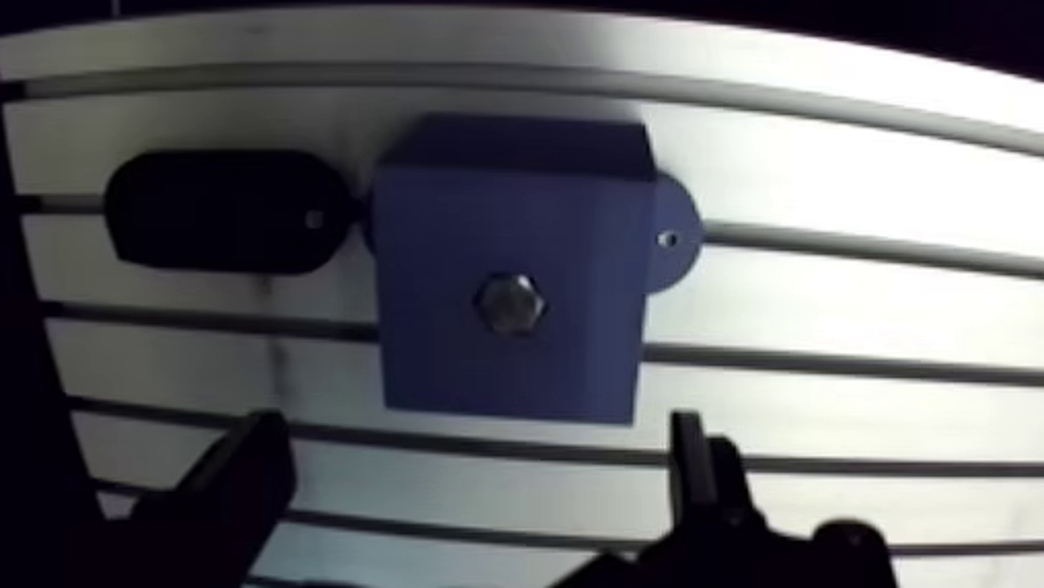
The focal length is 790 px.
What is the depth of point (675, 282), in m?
0.272
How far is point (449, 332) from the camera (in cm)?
21.6
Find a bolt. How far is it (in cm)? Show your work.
Position in the image: (512, 307)
Opposite edges: (475, 305), (545, 305)
Size in the image = 545 − 475 = 70 px
Actual size ≈ 1.9 cm
Distance from the camera = focal length × actual size / size in the image = 790 × 1.9 / 70 = 21.4 cm
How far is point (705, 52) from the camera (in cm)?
24.7
